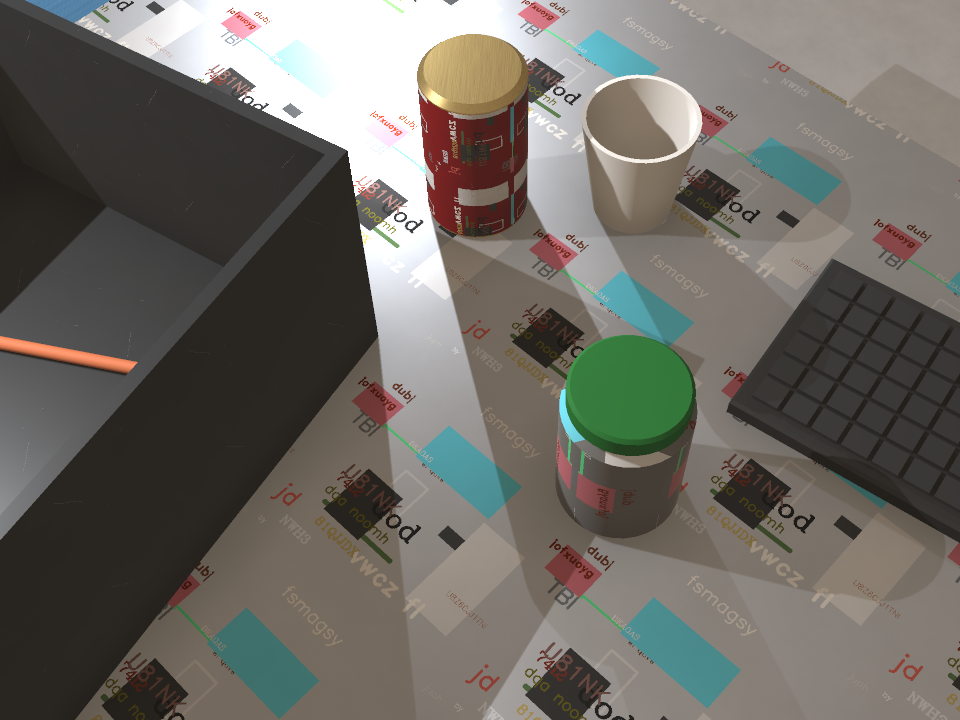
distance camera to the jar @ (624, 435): 61.5 cm
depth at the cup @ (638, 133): 82.0 cm
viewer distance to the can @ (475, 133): 73.7 cm
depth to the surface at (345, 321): 73.1 cm
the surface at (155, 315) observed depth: 79.2 cm
